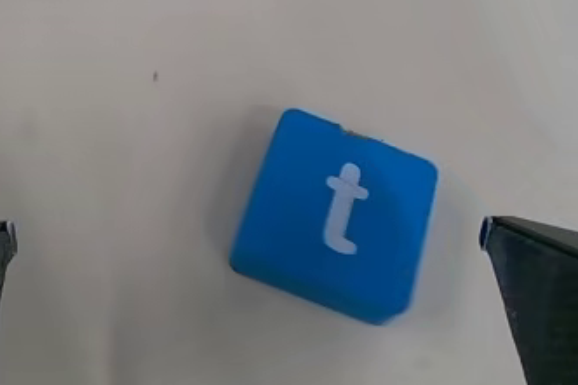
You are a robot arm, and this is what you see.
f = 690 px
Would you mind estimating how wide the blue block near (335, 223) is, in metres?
Approx. 0.034 m
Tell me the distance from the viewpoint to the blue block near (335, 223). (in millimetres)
Approx. 130 mm
